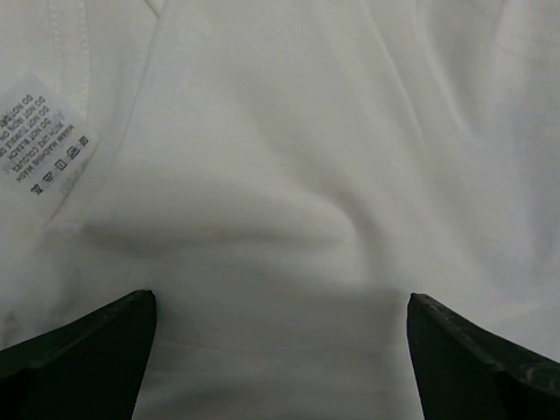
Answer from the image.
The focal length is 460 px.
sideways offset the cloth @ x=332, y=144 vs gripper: That's 1.8 centimetres right.
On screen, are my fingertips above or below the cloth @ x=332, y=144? The fingertips appear below the cloth @ x=332, y=144 in the image.
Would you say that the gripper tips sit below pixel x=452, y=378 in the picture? No.
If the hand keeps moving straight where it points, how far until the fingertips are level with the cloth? 4.3 centimetres more.
